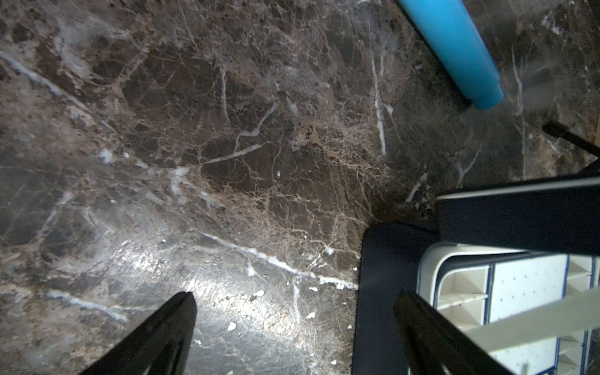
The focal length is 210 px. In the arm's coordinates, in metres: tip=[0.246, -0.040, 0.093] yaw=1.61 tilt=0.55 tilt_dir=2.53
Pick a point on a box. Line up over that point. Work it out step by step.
Box: at (382, 292)
Where the gripper would land: (260, 244)
Error right in the picture ≈ 0.097 m
Error up in the picture ≈ -0.040 m
Picture right, in the arm's axes = (cos(yaw), sin(yaw)) = (cos(1.61), sin(1.61)) = (-0.039, 0.999)
Picture up, in the arm's axes = (-sin(yaw), cos(yaw)) = (-0.999, -0.039)
Move = error right × picture right + error up × picture up = 0.097 × (-0.039, 0.999) + (-0.040) × (-0.999, -0.039) = (0.036, 0.098) m
Target = tip + move = (0.246, -0.040) + (0.036, 0.098) = (0.282, 0.058) m
Length of the move = √(0.036² + 0.098²) = 0.104 m
Lined up before moving (within 0.02 m)? 0.104 ≥ 0.02, so no
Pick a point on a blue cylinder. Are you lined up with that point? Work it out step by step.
Blue cylinder: at (455, 49)
Where the gripper would land: (260, 244)
Error right in the picture ≈ 0.178 m
Error up in the picture ≈ 0.162 m
Picture right, in the arm's axes = (cos(yaw), sin(yaw)) = (cos(1.61), sin(1.61)) = (-0.039, 0.999)
Picture up, in the arm's axes = (-sin(yaw), cos(yaw)) = (-0.999, -0.039)
Move = error right × picture right + error up × picture up = 0.178 × (-0.039, 0.999) + 0.162 × (-0.999, -0.039) = (-0.169, 0.172) m
Target = tip + move = (0.246, -0.040) + (-0.169, 0.172) = (0.077, 0.132) m
Length of the move = √((-0.169)² + 0.172²) = 0.241 m
Lined up (within 0.02 m)? 0.241 ≥ 0.02, so no
